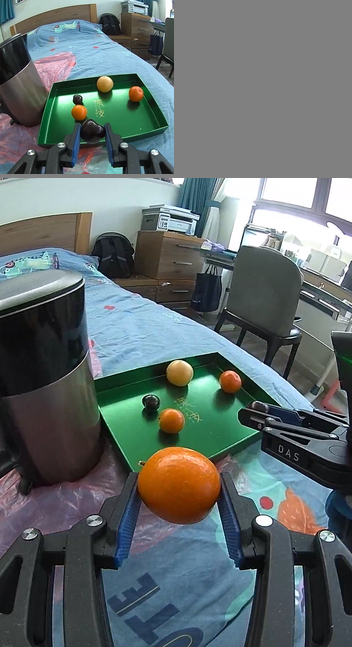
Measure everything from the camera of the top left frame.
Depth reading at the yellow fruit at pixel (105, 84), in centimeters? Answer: 30.1
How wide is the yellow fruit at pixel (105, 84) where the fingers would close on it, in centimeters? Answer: 5.2
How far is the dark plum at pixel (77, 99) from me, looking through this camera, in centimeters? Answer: 28.3
